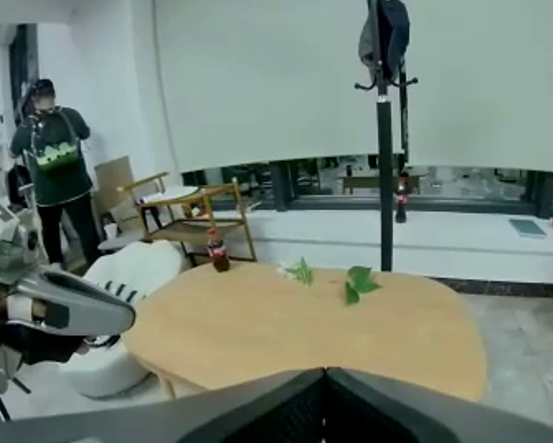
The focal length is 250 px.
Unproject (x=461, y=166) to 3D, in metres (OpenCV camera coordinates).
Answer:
(0.915, -0.301, 1.033)

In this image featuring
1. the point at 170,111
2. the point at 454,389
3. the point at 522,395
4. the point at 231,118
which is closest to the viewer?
the point at 454,389

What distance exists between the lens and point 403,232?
3.767ft

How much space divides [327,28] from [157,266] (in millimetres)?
1489

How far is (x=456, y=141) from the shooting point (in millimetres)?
1008

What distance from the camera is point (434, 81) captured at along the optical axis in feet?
3.170

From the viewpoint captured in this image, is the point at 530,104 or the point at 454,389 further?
the point at 530,104

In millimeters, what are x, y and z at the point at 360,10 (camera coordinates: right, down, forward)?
(365, -1068, 1007)

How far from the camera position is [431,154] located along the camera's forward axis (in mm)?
1096

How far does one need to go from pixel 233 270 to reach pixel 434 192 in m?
1.249

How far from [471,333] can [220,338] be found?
56.8 cm

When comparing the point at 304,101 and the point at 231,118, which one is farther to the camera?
the point at 231,118

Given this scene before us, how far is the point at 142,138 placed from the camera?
5.820ft

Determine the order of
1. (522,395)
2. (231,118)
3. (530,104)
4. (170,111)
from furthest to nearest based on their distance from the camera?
(170,111) → (231,118) → (530,104) → (522,395)

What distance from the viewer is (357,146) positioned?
1.281 m

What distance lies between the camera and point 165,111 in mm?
1839

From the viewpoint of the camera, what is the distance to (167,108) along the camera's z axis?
5.990ft

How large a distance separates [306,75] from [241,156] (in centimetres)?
65.4

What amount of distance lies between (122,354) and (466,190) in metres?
1.920

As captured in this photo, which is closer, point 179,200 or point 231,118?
point 179,200

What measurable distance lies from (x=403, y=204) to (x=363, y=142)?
39.4cm

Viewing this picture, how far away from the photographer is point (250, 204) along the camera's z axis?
188.0 centimetres

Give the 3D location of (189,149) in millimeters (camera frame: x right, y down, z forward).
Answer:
(-662, -535, 1866)
